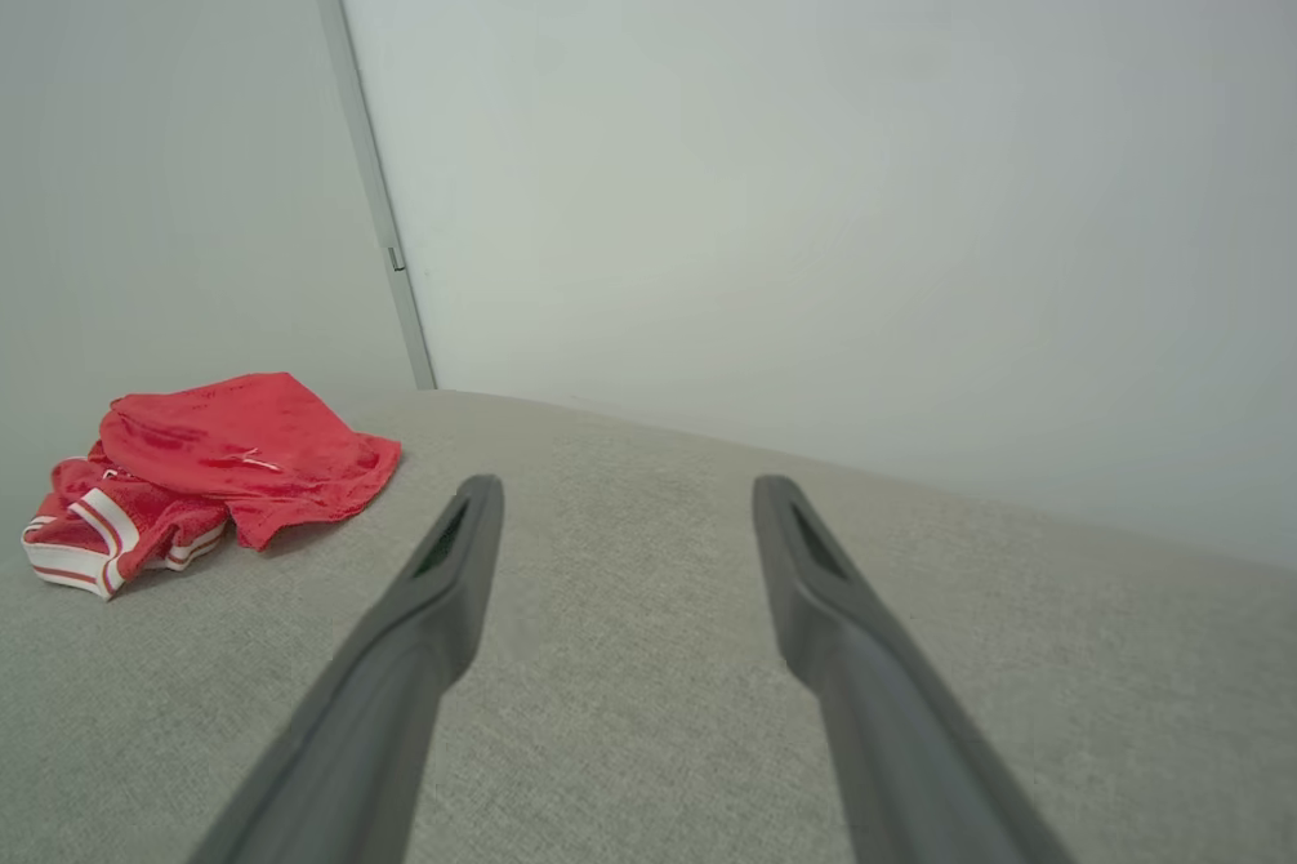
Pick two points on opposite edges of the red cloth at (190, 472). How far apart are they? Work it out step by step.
Actual size ≈ 23.1 cm
Edge pixels: (29, 524), (345, 424)
Size in the image = √((345 - 29)² + (524 - 424)²) = 331 px
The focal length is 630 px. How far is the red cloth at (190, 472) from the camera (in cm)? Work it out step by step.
Distance = focal length · actual size / size in the image = 630 · 23.1 / 331 = 44.0 cm
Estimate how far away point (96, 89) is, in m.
0.585
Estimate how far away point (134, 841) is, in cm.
22.6
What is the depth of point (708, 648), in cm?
27.6
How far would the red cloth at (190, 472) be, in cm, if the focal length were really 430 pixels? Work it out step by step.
Distance = focal length · actual size / size in the image = 430 · 23.1 / 331 = 30.0 cm
